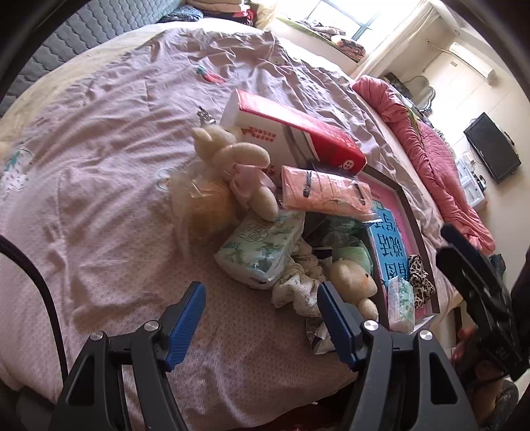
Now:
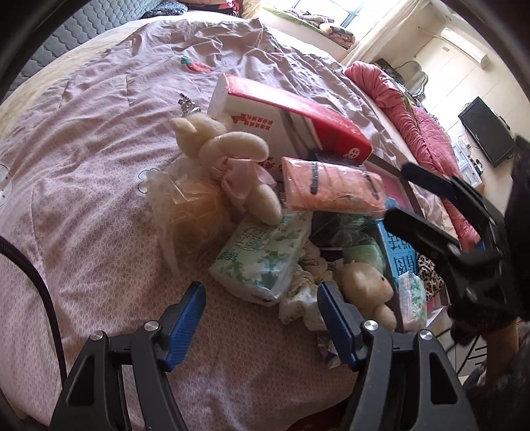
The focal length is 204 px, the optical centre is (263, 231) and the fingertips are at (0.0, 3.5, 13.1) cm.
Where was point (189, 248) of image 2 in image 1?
[200, 235]
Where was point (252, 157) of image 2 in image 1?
[256, 164]
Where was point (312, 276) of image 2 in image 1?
[303, 268]
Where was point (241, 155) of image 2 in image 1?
[247, 162]
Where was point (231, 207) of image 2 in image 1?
[237, 205]
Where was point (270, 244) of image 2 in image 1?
[268, 237]
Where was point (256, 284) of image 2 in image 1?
[254, 267]
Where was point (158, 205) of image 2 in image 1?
[177, 197]
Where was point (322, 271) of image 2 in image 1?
[312, 266]
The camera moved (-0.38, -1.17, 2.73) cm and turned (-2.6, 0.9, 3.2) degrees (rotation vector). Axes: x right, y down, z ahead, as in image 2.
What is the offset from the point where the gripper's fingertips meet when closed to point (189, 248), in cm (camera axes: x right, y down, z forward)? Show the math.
Match in image 1: (200, 235)
Lens distortion: small
With the camera's turn undone = (200, 235) rotated by (2.6, -0.9, -3.2) degrees = (197, 229)
Parallax in y = 229 - 248 = -19 px
Pixels from centre = 229 - 231 = -2 px
Depth = (focal length * move down - pixels from centre * move ahead) / parallax = (204 * (-1.17) - (-2) * 2.73) / (-19) = (-238.68 - (-5.46)) / (-19) = -233.22 / (-19) = 12.3 cm
Right of the camera = (x - centre x) * depth / focal length = (189 - 263) * 12.3 / 204 = -4.5 cm
Down from the camera = (y - centre y) * depth / focal length = (248 - 231) * 12.3 / 204 = 1.0 cm
Offset = (right, down, depth) - fingertips = (-4.5, 1.0, 12.3) - (0.0, 3.5, 13.1) = (-4.5, -2.5, -0.8) cm
Between the fingers? no
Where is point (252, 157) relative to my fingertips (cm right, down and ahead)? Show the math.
Match in image 1: (256, 164)
Lens distortion: small
With the camera's turn undone = (256, 164) rotated by (2.6, -0.9, -3.2) degrees = (249, 154)
Parallax in x = 249 - 252 = -3 px, too small to triangulate
Estimated depth: about 11.9 cm
Right of the camera: about -0.6 cm
Down from the camera: about -4.6 cm
Offset = (right, down, depth) - fingertips = (-0.6, -4.6, 11.9) - (0.0, 3.5, 13.1) = (-0.6, -8.1, -1.2) cm
Between the fingers? no
